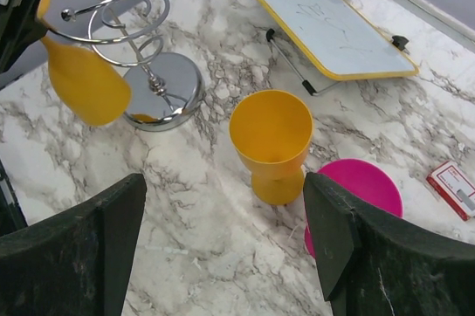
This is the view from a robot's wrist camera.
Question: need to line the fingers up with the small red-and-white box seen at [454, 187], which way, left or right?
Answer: right

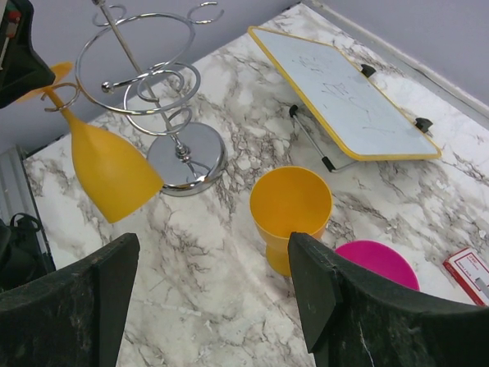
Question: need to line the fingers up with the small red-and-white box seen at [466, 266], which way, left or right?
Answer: right

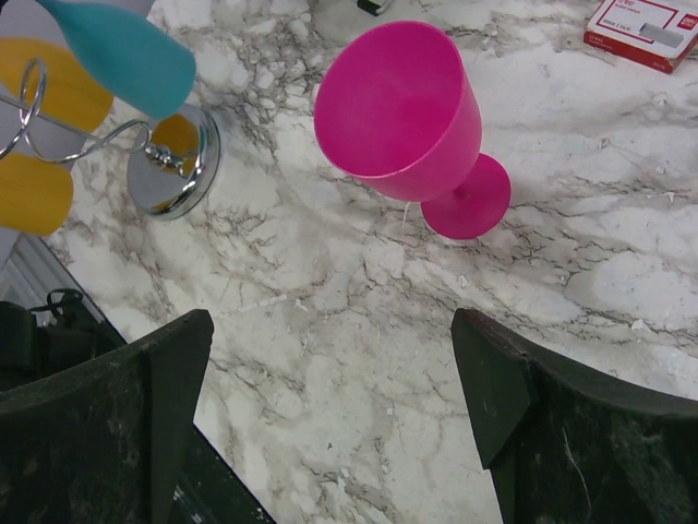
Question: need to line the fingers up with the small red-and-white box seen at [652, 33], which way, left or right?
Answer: right

